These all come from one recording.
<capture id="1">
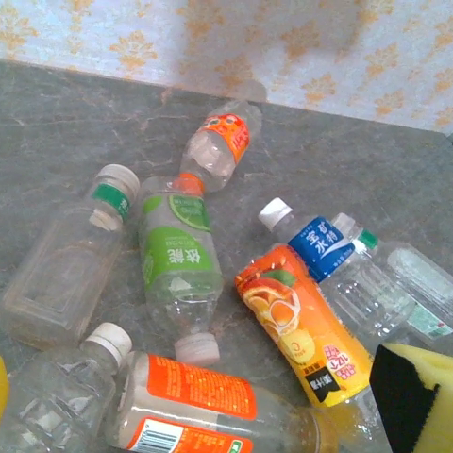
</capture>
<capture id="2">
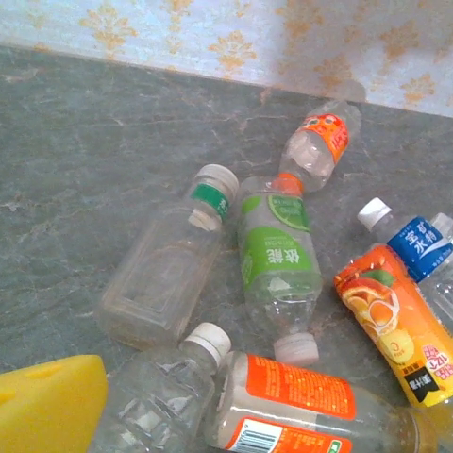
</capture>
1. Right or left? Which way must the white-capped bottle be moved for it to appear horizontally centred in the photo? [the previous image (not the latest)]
Right
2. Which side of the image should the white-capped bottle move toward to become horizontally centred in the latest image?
Right
